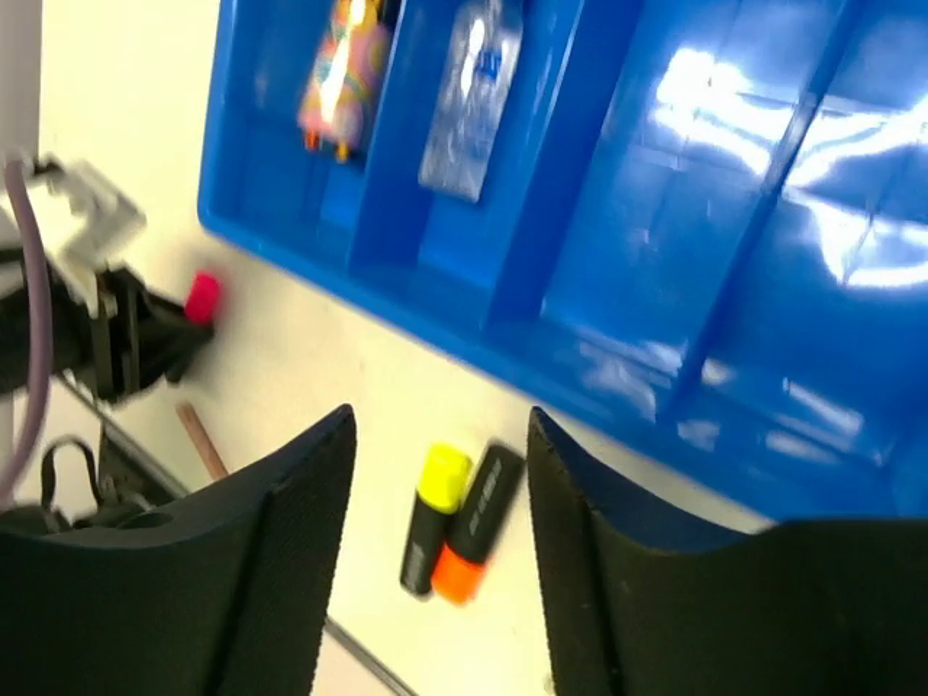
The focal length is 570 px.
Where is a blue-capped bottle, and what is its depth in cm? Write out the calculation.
Position in the image: (487, 25)
Opposite edges: (441, 88), (504, 103)
Size in pixels = sqrt((504 - 441)^2 + (103 - 88)^2) = 65 px
Real size: about 3.2 cm
Distance from the camera = focal length * real size / size in pixels = 570 * 3.2 / 65 = 28.1 cm
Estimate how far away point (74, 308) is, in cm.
32.9
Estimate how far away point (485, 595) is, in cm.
34.7
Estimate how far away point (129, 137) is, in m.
0.470
